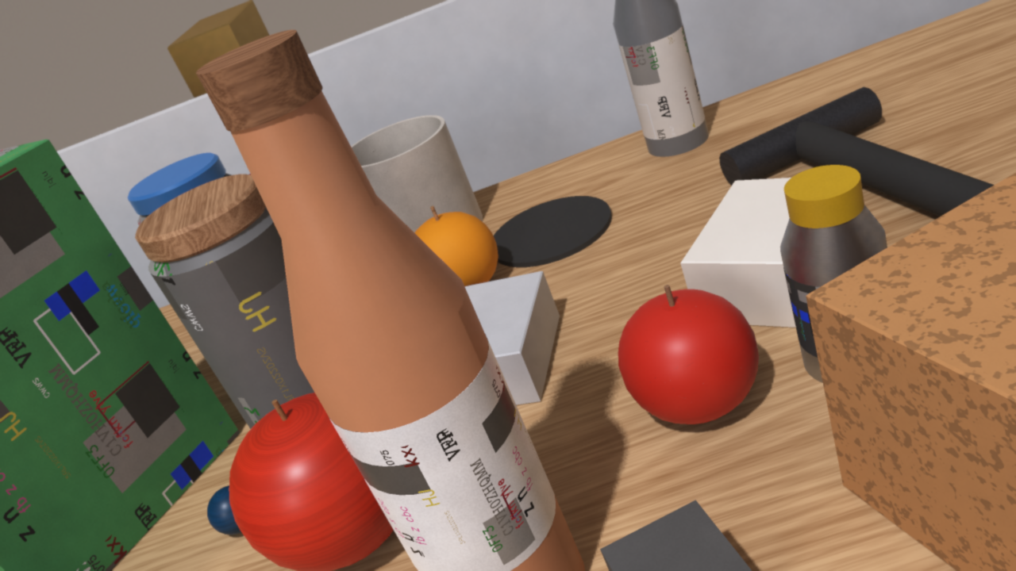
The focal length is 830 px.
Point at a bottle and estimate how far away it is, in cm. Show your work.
Position in the image: (388, 334)
Edges: (297, 358), (463, 286)
Apparent size = √((463 − 297)² + (358 − 286)²) = 181 px
Physical size ≈ 5.7 cm
Depth = focal length × physical size / apparent size = 830 × 5.7 / 181 = 26.1 cm
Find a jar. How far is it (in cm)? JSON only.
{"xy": [228, 289], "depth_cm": 41.2}
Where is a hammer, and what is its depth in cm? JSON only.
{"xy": [845, 149], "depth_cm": 51.0}
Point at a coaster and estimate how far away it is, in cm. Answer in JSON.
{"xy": [552, 231], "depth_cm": 59.6}
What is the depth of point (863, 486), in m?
0.313
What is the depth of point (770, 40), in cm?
92.8
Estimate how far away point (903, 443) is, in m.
0.274
